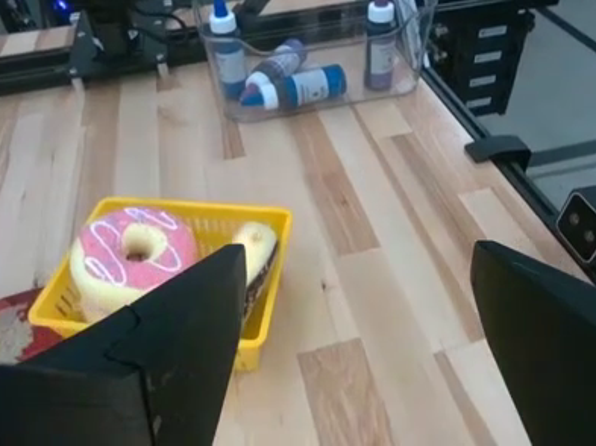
Closer to the TCP: the donut at (132, 249) or the small white-and-blue bottle at (228, 46)? Tell me briefly.
It would be the donut.
